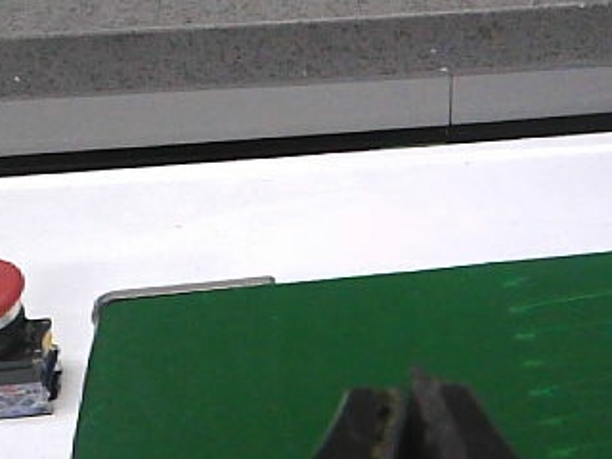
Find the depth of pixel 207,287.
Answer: 42.4cm.
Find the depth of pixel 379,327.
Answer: 39.6cm.
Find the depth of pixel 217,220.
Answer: 56.4cm.
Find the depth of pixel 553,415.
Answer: 35.2cm.
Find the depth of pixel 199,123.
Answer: 60.0cm.
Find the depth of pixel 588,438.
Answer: 34.3cm.
